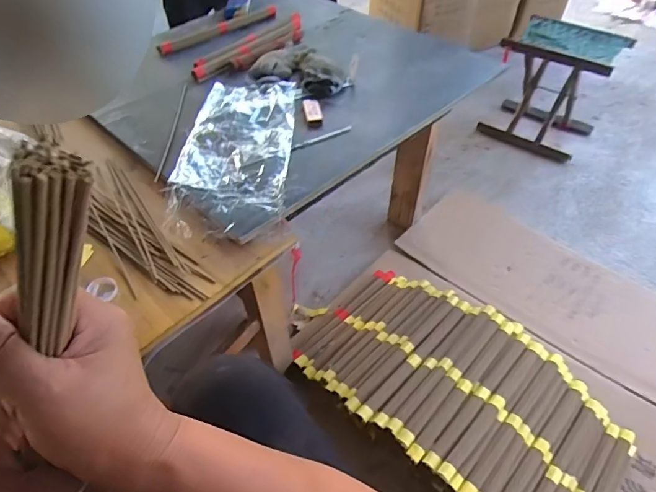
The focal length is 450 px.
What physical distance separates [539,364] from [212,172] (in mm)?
643

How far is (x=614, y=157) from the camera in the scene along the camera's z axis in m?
1.419

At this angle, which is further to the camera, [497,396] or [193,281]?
[497,396]

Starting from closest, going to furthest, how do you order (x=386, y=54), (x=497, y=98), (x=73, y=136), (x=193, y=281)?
(x=193, y=281) → (x=73, y=136) → (x=386, y=54) → (x=497, y=98)

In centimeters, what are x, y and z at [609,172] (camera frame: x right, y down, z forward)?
(83.4, -21.9, 136.8)

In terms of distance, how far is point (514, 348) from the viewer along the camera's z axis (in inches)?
31.72

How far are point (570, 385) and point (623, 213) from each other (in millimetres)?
674

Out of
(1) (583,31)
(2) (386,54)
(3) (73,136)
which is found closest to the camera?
(3) (73,136)

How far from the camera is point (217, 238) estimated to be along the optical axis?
2.032 feet

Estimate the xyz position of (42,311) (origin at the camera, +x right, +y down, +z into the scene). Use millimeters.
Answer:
(-119, 27, 181)

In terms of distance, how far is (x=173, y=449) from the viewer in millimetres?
220

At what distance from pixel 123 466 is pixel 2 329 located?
0.270 ft

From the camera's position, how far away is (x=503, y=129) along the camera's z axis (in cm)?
153.1

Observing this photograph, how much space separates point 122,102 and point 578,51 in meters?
1.209

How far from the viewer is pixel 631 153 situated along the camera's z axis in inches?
56.26

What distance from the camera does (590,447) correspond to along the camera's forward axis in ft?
2.585

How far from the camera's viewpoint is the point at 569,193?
1.308m

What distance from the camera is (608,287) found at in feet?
3.532

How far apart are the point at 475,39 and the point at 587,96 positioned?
46.2cm

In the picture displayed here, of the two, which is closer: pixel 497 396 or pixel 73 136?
pixel 497 396

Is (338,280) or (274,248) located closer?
(274,248)

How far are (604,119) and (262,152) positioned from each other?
54.25 inches

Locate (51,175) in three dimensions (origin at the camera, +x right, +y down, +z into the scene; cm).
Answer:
(-9.9, -2.5, 15.6)
